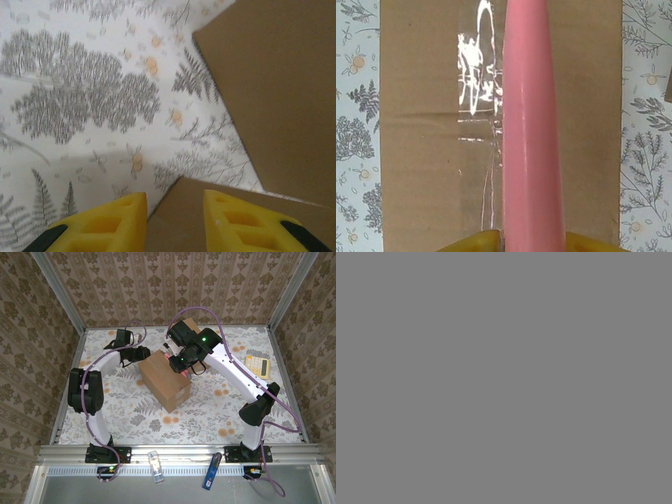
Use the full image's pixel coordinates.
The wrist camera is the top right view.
### Which one is less deep in the scene, the spot at pixel [640, 110] or the spot at pixel [403, 198]?
(A) the spot at pixel [403, 198]
(B) the spot at pixel [640, 110]
A

### Is the spot at pixel [479, 134] further back in the scene than the spot at pixel [337, 194]?
(A) No
(B) Yes
A

### Let me know the depth of the spot at pixel [403, 196].
(A) 19 centimeters
(B) 4 centimeters
(C) 2 centimeters
(D) 9 centimeters
A

### Relative to the camera, is the spot at pixel [600, 46] nearer than the spot at pixel [644, 37]?
(A) Yes
(B) No
A

### From the spot at pixel [600, 46], how far is the spot at pixel [644, 37]?
(A) 10 centimeters
(B) 18 centimeters
B

